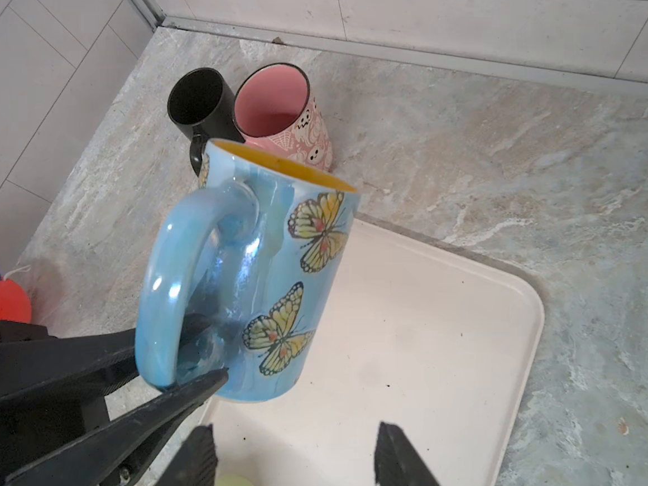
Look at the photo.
State whether the tray at (x=445, y=336) appears left or right of the gripper.
Right
Left/right offset of the blue butterfly mug at (x=281, y=278) with respect to the end effector? [cm]
0.4 centimetres left
How far forward is the blue butterfly mug at (x=281, y=278), measured from the fingertips along where the gripper points? [cm]
7.6 centimetres
